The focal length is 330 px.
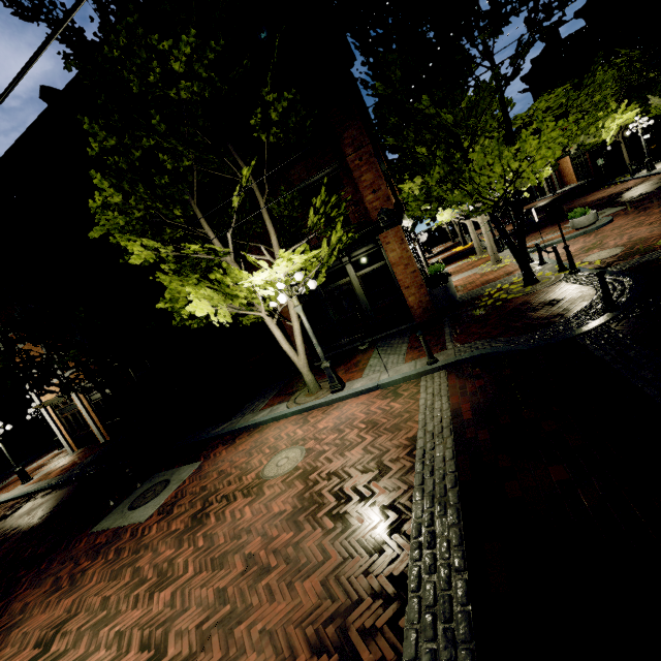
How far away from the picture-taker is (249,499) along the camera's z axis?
20.5 ft

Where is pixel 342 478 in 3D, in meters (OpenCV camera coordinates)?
(0.20, 2.49, 5.55)

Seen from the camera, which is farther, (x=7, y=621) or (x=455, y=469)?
(x=7, y=621)

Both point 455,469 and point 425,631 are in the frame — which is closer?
point 425,631

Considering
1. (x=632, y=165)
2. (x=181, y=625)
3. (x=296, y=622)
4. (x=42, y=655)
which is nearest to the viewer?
(x=296, y=622)

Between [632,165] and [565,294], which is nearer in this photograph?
[565,294]

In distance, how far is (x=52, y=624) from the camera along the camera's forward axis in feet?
17.6

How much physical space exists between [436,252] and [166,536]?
3744 centimetres

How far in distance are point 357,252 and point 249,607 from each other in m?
10.6

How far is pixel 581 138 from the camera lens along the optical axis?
885 cm

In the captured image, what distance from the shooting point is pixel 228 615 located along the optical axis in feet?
13.1

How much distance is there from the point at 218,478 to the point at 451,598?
19.8ft

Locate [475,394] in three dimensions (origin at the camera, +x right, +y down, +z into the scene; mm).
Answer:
(2706, 1185, 6164)

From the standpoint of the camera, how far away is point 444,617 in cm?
294

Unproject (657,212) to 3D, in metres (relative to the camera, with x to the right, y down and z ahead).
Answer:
(12.31, -4.45, 12.45)

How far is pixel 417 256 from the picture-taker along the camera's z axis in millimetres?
16469

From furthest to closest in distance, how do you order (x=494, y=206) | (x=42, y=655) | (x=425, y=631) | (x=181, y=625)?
1. (x=494, y=206)
2. (x=42, y=655)
3. (x=181, y=625)
4. (x=425, y=631)

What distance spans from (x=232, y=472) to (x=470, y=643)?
19.9ft

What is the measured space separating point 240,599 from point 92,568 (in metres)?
4.37

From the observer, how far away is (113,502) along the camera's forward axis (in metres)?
9.30

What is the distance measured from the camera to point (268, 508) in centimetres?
570

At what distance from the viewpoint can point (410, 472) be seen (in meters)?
4.95

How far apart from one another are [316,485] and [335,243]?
17.8ft
